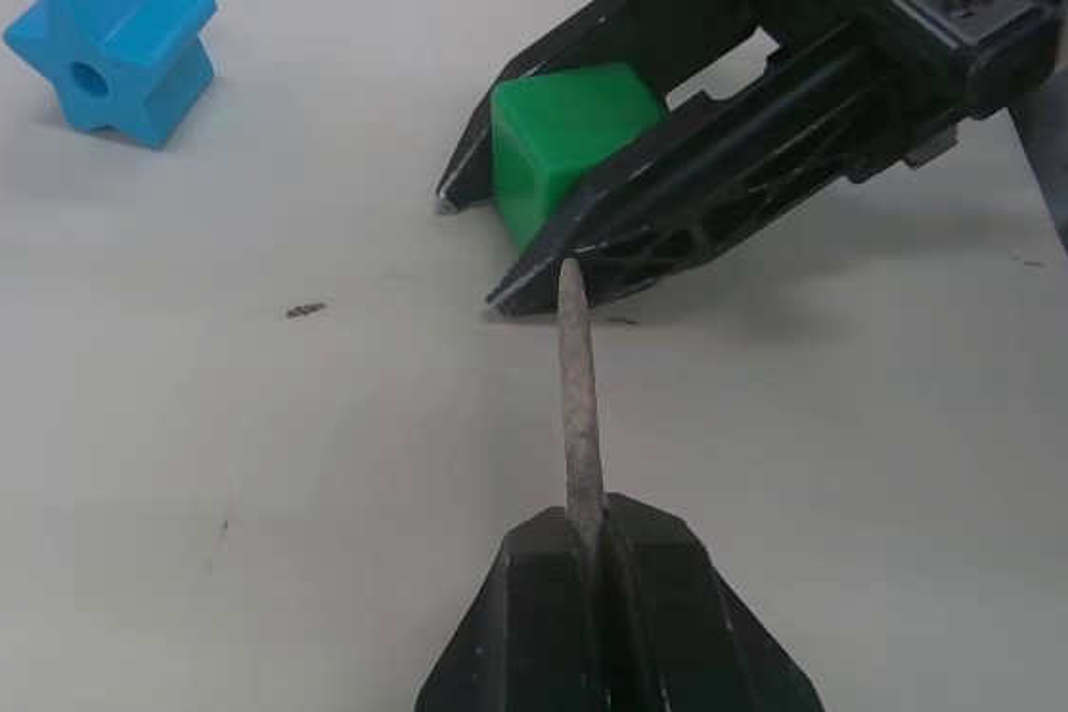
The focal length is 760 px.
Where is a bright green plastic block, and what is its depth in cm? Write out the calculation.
Position in the image: (559, 123)
Edge pixels: (493, 182), (620, 63)
Span in the image = √((620 - 493)² + (182 - 63)²) = 174 px
Actual span ≈ 3.4 cm
Distance = focal length × actual span / span in the image = 760 × 3.4 / 174 = 14.9 cm
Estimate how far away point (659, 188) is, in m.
0.126
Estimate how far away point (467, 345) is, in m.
0.144
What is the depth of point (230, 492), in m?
0.125
